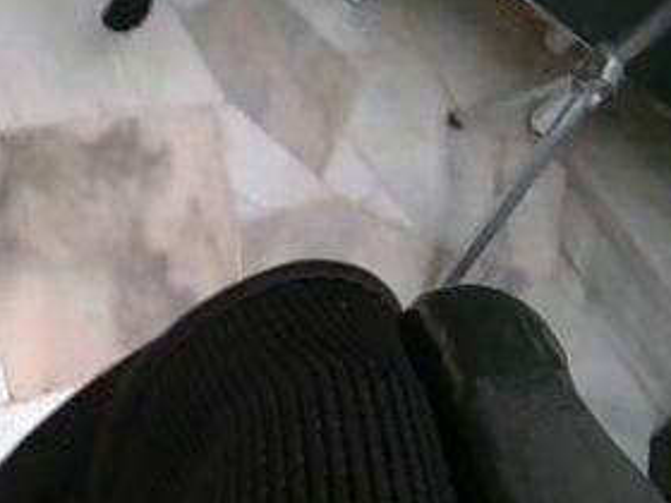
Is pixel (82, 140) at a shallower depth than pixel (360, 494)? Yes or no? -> No
